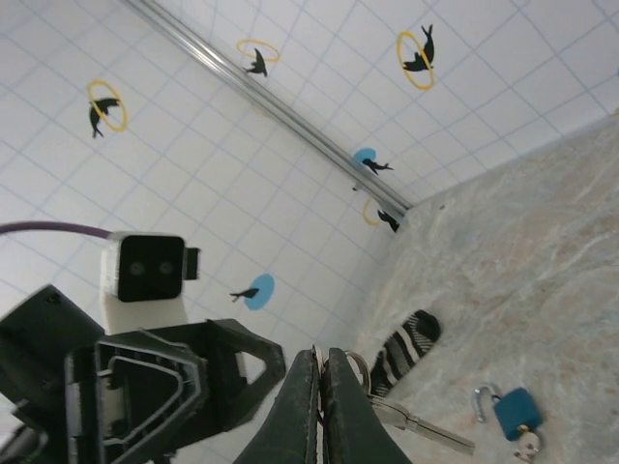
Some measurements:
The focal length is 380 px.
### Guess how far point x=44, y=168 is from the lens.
About 70.1 centimetres

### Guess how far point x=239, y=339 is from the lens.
About 21.6 centimetres

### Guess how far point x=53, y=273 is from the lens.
About 67.1 centimetres

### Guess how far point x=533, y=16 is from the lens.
About 48.9 centimetres

